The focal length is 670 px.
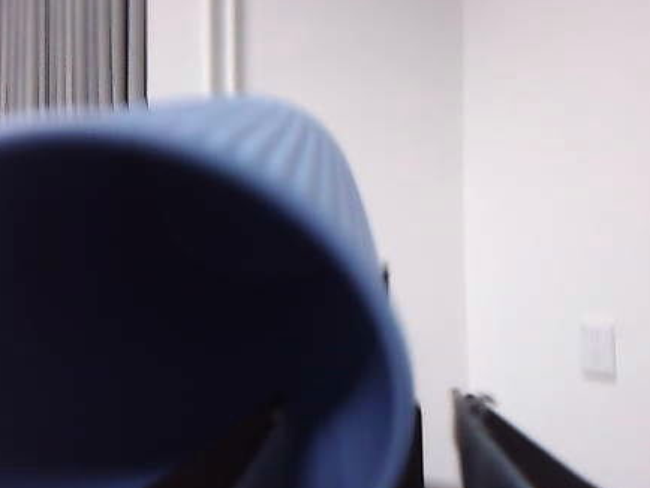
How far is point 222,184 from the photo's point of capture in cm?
18.3

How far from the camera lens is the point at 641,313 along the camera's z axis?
37.79 inches

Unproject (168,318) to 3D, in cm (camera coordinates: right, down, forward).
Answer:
(-3.8, 1.8, 16.7)

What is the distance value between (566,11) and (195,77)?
716 millimetres

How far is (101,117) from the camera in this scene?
96 mm

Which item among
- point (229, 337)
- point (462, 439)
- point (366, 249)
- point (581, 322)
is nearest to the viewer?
point (366, 249)

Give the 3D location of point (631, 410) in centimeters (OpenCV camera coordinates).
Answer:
(46.1, 25.2, 97.5)

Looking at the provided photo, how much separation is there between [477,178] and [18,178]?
1319 millimetres

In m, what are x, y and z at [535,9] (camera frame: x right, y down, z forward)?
(0.373, -0.416, 1.198)

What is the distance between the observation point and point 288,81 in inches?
52.97

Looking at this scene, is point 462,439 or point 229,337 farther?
point 229,337

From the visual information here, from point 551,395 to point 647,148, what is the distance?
454 millimetres

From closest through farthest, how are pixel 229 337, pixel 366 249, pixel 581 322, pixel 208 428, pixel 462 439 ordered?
pixel 366 249 < pixel 462 439 < pixel 208 428 < pixel 229 337 < pixel 581 322

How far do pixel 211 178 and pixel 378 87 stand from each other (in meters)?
1.252

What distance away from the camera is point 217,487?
3.57 inches

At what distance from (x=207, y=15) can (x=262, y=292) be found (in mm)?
1244

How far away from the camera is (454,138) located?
4.647 feet

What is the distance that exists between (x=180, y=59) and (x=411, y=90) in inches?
19.18

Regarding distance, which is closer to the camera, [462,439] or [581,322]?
[462,439]

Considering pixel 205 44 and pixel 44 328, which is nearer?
pixel 44 328

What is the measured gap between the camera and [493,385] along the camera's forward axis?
1.320 m

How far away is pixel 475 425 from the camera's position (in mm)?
113

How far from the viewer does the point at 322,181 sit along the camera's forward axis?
112 millimetres
